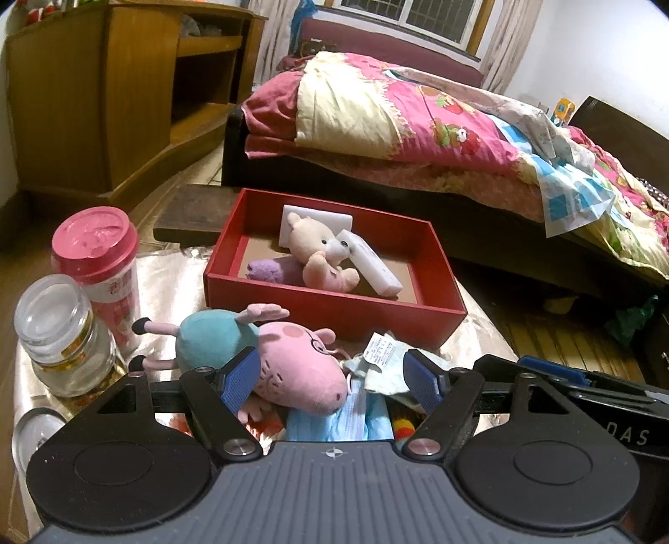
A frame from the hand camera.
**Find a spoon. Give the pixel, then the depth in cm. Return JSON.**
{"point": null, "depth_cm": null}

**Does the photo show a pig? Return JSON.**
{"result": true}

**Point to a pink cup. Return JSON.**
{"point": [100, 268]}

**Find a bed. Give the pixel, then the depth in cm. Return JSON.**
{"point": [418, 121], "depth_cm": 51}

